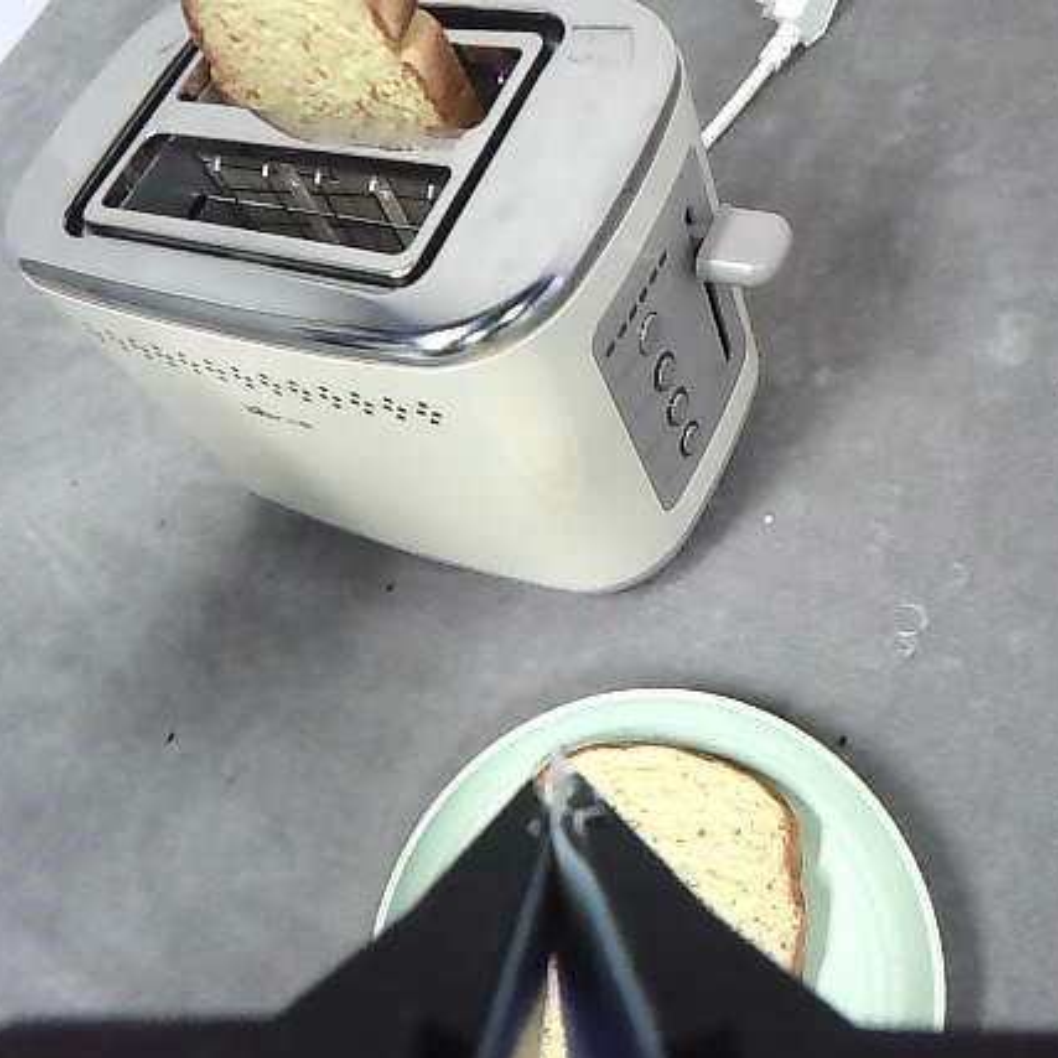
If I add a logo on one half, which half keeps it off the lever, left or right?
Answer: left
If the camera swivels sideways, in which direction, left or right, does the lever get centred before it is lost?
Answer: right
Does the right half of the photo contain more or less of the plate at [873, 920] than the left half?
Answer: more
